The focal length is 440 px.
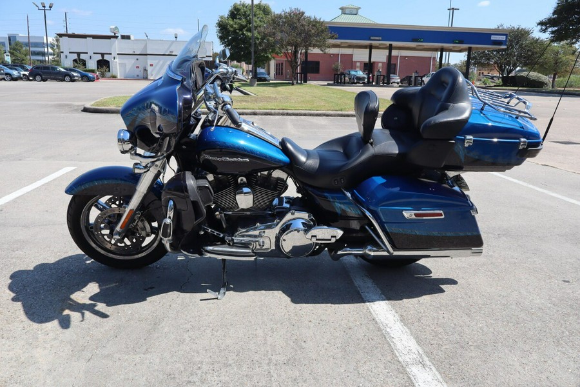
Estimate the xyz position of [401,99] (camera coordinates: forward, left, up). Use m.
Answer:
(3.81, -0.97, 0.82)

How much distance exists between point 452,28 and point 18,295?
148 ft

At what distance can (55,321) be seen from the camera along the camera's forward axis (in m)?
3.01

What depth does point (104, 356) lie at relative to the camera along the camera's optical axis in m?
2.66

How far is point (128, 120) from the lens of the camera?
3.09m

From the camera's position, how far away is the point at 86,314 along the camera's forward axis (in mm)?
3117

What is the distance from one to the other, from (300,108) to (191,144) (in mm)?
12310

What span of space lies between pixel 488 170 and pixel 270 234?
174cm

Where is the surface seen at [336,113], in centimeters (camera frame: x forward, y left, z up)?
(1502, -159, 274)

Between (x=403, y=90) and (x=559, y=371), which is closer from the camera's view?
(x=559, y=371)

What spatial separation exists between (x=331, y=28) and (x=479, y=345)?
3924 centimetres

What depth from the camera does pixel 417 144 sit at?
3.26 m

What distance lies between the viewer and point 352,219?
340 cm

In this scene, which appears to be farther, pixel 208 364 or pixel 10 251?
pixel 10 251

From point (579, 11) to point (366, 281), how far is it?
136 feet

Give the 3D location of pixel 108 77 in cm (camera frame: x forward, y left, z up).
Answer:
(5934, 2445, 1568)

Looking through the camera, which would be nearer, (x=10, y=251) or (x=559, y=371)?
(x=559, y=371)

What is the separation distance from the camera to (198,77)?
329cm

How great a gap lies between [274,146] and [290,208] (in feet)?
1.63

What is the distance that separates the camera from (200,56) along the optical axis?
3.30 meters

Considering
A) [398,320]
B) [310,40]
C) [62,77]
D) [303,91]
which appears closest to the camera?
[398,320]

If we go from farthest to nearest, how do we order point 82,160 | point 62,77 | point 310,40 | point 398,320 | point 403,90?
1. point 62,77
2. point 310,40
3. point 82,160
4. point 403,90
5. point 398,320

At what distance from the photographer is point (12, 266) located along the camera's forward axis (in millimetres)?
3762
